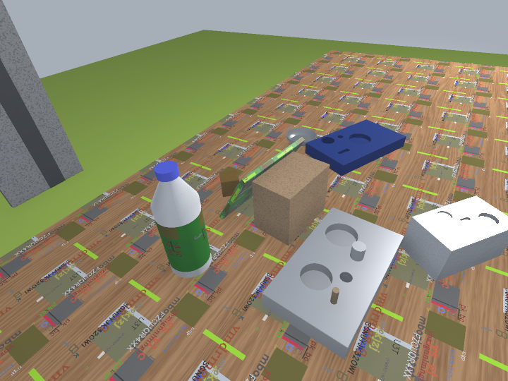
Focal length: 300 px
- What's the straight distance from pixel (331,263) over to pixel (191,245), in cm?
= 21
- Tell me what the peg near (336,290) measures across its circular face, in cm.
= 1
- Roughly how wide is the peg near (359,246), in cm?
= 2
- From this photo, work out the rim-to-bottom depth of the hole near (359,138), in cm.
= 1
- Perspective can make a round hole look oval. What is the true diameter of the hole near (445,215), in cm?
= 2
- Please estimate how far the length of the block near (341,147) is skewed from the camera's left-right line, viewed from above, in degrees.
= 33
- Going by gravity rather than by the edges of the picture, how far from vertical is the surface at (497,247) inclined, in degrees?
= 0
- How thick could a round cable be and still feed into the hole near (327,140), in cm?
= 3
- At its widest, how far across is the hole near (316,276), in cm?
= 5
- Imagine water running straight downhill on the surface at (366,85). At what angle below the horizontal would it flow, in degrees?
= 0
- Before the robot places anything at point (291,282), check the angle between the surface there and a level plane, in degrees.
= 0
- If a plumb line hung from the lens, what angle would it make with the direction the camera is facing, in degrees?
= 52
